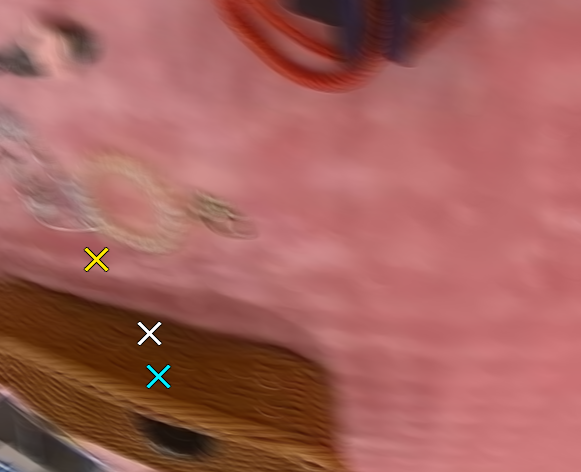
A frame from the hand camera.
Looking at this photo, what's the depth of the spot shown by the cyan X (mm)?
223 mm.
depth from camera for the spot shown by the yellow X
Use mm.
237 mm.
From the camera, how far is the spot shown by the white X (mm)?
256 mm.
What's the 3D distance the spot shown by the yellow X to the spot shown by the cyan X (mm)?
69 mm.
